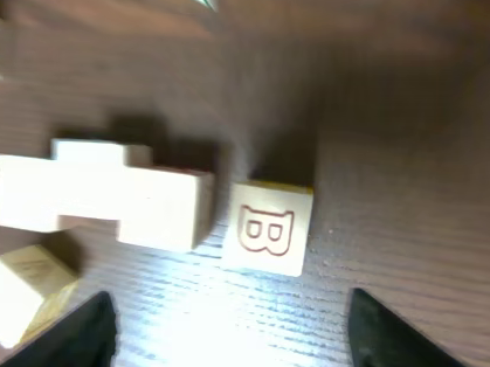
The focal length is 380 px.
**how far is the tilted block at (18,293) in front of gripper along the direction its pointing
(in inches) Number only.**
2.2

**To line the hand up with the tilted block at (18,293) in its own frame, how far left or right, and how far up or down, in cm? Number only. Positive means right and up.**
-8.9, -3.9

